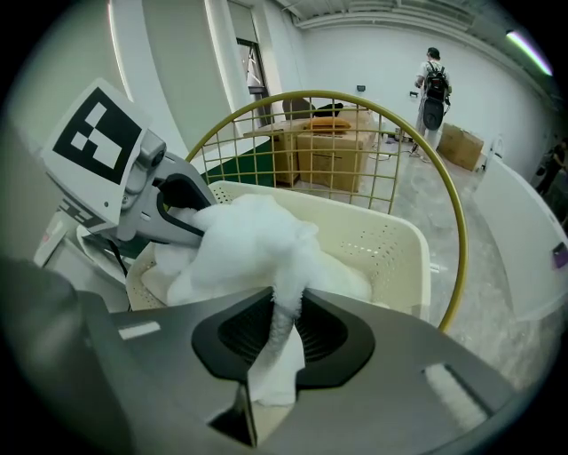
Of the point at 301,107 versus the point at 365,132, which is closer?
the point at 365,132

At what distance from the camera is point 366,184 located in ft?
3.692

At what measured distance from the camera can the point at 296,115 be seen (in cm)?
133.8

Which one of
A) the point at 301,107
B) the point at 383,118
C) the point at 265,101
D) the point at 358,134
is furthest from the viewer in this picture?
the point at 383,118

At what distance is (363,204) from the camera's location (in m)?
0.962

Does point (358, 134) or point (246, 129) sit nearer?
point (358, 134)

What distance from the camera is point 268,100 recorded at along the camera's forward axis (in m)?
0.192

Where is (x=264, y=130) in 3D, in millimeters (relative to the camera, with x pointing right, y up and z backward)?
(-171, 822, -1042)

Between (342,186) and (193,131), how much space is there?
1.399 m

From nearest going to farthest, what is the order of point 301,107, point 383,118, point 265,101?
point 265,101
point 301,107
point 383,118

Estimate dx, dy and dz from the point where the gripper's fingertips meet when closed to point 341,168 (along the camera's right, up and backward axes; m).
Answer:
(0.464, 0.485, -0.861)

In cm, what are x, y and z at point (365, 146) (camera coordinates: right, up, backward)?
(60.3, 56.6, -81.7)

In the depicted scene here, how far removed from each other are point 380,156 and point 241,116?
1822mm

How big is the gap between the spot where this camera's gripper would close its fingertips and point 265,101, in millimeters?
288

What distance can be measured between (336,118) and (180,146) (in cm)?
125.2

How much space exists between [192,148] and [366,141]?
1435mm

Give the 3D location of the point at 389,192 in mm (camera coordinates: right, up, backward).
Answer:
(946, 274, -1000)

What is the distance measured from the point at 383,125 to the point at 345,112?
5.235 feet

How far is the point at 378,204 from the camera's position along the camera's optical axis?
3.021ft

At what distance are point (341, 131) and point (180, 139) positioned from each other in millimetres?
1276

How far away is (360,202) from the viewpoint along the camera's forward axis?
98.4 cm

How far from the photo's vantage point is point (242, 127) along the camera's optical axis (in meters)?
1.297

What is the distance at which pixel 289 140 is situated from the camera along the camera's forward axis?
96.7cm

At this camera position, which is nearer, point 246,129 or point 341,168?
point 341,168

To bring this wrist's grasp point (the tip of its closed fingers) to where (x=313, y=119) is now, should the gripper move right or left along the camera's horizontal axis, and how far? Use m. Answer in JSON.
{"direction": "right", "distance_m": 0.267}

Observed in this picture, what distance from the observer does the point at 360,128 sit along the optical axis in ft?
3.010
